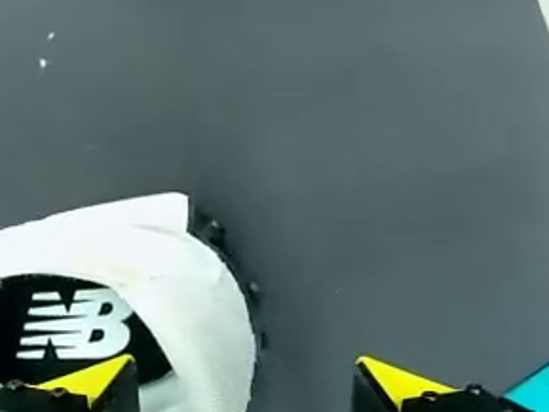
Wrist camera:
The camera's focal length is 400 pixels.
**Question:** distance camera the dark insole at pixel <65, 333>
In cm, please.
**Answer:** I'd estimate 14.1 centimetres.

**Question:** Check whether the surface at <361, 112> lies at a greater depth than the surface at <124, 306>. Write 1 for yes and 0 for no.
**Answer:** 1

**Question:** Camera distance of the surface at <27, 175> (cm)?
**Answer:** Around 17.1 centimetres.

